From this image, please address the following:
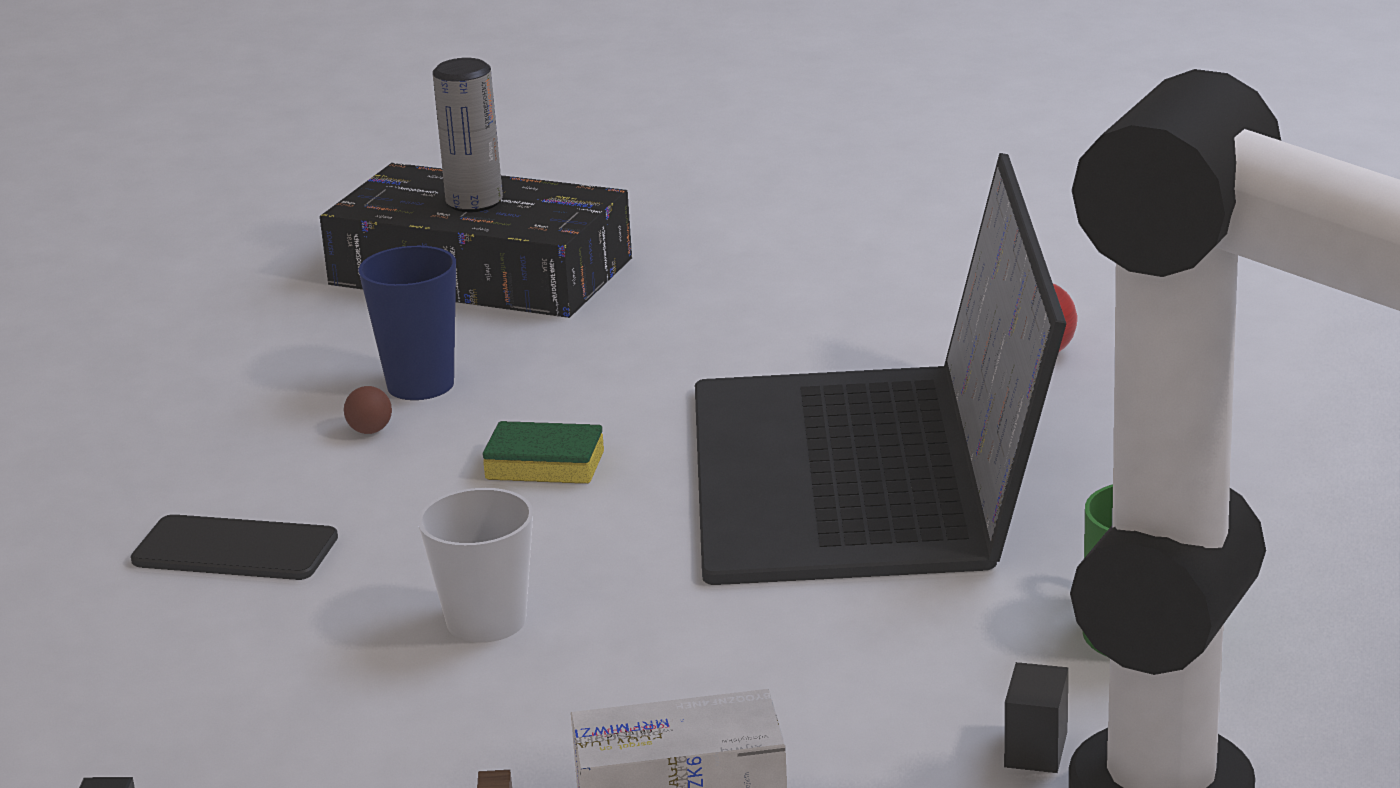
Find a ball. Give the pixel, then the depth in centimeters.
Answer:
[367, 409], 210.1 centimeters

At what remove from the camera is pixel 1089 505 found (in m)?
1.760

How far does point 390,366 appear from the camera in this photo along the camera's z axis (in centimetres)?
216.6

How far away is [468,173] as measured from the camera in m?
2.334

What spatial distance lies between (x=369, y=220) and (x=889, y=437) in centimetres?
58.1

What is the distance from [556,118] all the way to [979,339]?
86.2 centimetres

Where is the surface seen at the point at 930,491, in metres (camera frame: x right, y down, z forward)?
(0.177, 0.075, 1.966)

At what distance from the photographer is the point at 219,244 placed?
2.501 metres

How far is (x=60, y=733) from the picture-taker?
175.2 centimetres

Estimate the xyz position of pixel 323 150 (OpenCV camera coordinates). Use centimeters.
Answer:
(-39.9, -25.8, 271.3)

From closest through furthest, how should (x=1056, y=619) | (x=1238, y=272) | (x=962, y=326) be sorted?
(x=1056, y=619)
(x=962, y=326)
(x=1238, y=272)

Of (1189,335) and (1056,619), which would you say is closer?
(1189,335)

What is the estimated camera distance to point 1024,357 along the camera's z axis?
6.115 feet

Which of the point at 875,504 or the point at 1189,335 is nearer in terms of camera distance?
the point at 1189,335

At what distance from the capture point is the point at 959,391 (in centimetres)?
207.6

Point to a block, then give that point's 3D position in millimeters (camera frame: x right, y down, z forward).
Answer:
[1036, 717], at (215, 207, 1637)

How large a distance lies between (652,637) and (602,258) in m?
0.613

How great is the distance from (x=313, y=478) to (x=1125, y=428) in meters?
0.813

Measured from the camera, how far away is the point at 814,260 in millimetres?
2394
